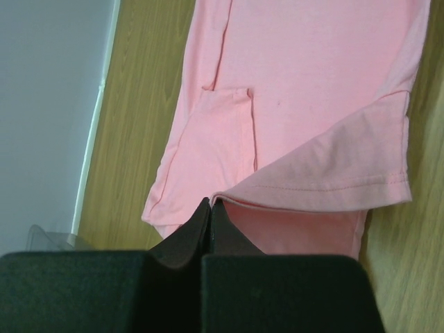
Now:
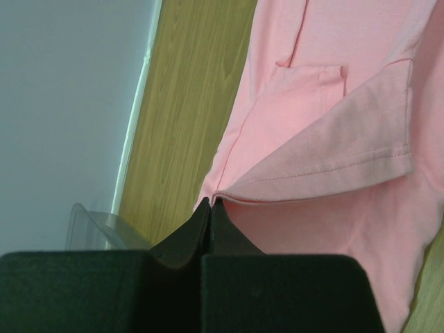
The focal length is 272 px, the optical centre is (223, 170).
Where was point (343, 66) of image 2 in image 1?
[249, 89]
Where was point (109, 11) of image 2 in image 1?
[64, 46]
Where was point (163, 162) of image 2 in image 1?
[117, 179]
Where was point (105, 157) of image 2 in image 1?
[64, 179]
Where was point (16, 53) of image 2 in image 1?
out of view
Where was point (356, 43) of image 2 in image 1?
[258, 70]
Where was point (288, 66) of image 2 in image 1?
[212, 90]
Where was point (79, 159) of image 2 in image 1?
[37, 182]
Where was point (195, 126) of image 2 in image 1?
[143, 144]
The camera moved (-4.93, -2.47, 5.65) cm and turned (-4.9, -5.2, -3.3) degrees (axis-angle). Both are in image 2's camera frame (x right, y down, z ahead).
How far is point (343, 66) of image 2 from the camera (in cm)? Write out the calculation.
Same point in image 1: (249, 89)
Lens distortion: small
With the camera's turn undone = (249, 89) rotated by (4.9, 5.2, 3.3) degrees = (281, 64)
Parallax in x = 281 - 343 = -62 px
Pixels from centre = 281 - 223 = 58 px
Depth = (focal length * move right - pixels from centre * move ahead) / parallax = (272 * (-4.93) - 58 * 5.65) / (-62) = (-1340.96 - 327.7) / (-62) = -1668.66 / (-62) = 26.9 cm
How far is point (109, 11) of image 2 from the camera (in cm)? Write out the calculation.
Same point in image 1: (64, 46)
Lens distortion: small
With the camera's turn undone = (64, 46) rotated by (4.9, 5.2, 3.3) degrees = (97, 15)
Parallax in x = 97 - 109 = -12 px
Pixels from centre = 97 - 223 = -126 px
Depth = (focal length * move right - pixels from centre * move ahead) / parallax = (272 * (-4.93) - (-126) * 5.65) / (-12) = (-1340.96 - (-711.9)) / (-12) = -629.06 / (-12) = 52.4 cm
